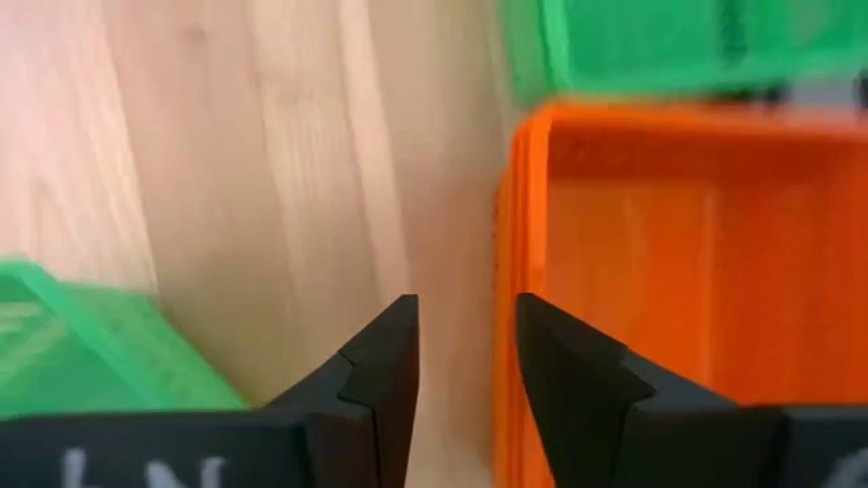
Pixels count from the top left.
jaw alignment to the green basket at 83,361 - left 6 inches, down 2 inches
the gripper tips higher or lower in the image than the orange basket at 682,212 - lower
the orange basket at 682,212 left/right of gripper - right
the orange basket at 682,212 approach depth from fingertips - 3 inches
